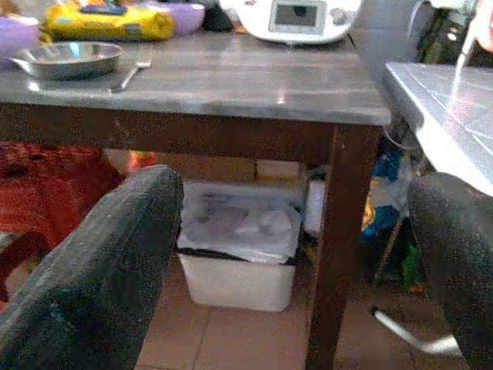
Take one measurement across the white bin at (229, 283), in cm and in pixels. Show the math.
Physical size ≈ 28.2 cm
Edge pixels: (187, 279), (290, 289)
Size in pixels = sqrt((290 - 187)^2 + (289 - 279)^2) = 103 px
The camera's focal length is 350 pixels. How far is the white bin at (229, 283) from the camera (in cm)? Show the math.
Depth = focal length * physical size / size in pixels = 350 * 28.2 / 103 = 95.8 cm
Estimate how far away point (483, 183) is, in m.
0.293
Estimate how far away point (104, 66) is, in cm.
52.6
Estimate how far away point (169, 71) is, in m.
0.561
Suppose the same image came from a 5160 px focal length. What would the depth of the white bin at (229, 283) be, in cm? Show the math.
Depth = focal length * physical size / size in pixels = 5160 * 28.2 / 103 = 1412.7 cm
